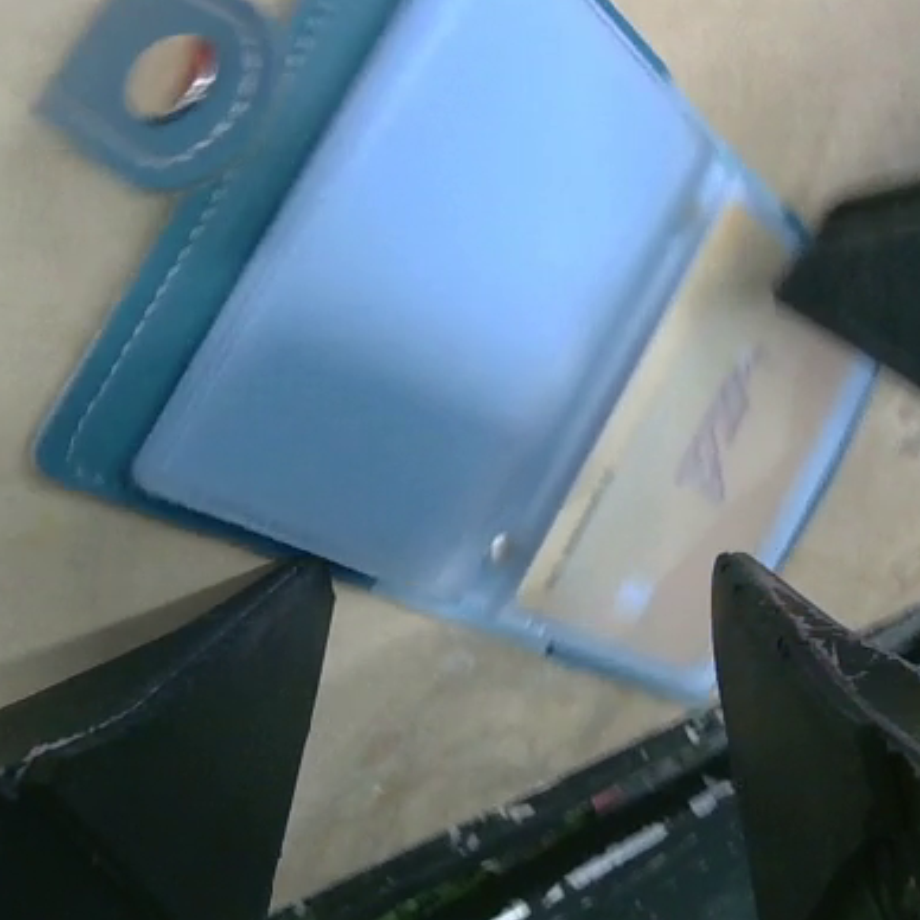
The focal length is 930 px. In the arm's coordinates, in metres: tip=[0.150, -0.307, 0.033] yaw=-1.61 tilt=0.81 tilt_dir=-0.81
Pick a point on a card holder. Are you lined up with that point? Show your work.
Card holder: pixel (375, 349)
Spot straight below the gripper: (461, 542)
Gap right in the picture ≈ -0.016 m
Gap up in the picture ≈ 0.036 m
Picture right, in the arm's axes = (cos(yaw), sin(yaw)) = (cos(-1.61), sin(-1.61)) = (-0.039, -0.999)
Picture up, in the arm's axes = (-sin(yaw), cos(yaw)) = (0.999, -0.039)
Move = gap right × picture right + gap up × picture up = -0.016 × (-0.039, -0.999) + 0.036 × (0.999, -0.039) = (0.037, 0.015) m
Goal = tip + move = (0.150, -0.307) + (0.037, 0.015) = (0.187, -0.292) m
Length of the move = √(0.037² + 0.015²) = 0.040 m
Lined up (within 0.02 m)? 0.040 ≥ 0.02, so no
